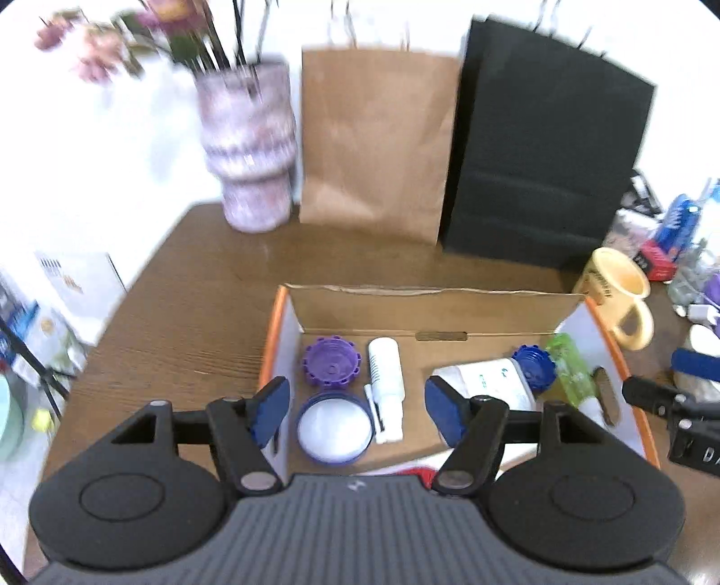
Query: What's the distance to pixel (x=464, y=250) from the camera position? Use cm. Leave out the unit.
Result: 45.9
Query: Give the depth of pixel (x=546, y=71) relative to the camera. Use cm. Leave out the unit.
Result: 26.8
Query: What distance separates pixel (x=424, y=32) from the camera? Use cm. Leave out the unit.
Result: 33.3
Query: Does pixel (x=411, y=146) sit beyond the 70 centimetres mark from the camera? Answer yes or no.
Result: no
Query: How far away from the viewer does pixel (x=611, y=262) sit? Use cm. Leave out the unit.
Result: 36.4
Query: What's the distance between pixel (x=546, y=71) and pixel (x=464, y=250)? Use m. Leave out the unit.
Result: 0.274
